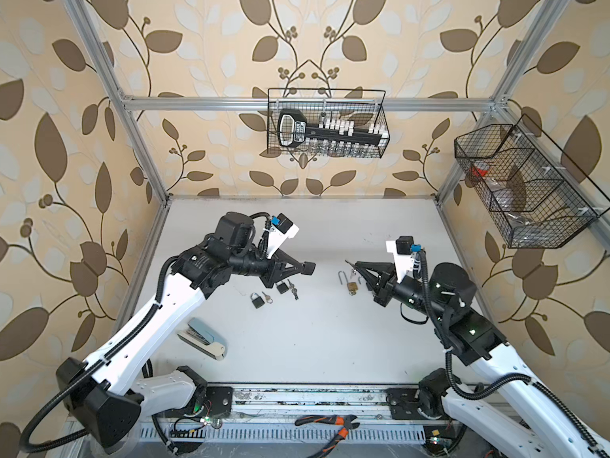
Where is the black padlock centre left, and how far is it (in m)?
(258, 301), 0.935 m
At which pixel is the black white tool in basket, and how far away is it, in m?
(292, 128), 0.858 m
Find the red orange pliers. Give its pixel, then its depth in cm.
(347, 421), 72.2 cm
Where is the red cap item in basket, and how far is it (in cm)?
(480, 168), 89.3 cm
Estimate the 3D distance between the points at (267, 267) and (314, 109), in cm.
58.1
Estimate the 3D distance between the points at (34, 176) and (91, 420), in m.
0.55
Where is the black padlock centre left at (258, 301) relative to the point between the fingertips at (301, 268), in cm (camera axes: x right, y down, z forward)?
-12.4, 14.3, 26.4
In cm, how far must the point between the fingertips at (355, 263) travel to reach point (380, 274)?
6.8
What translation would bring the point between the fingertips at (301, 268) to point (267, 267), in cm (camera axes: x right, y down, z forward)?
-7.5, -1.4, -7.0
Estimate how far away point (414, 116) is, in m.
0.98
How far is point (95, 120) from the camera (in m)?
0.85
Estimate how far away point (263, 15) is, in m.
0.77
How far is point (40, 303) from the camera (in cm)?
65.5
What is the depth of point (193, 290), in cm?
47.1
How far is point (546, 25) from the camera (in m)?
0.75
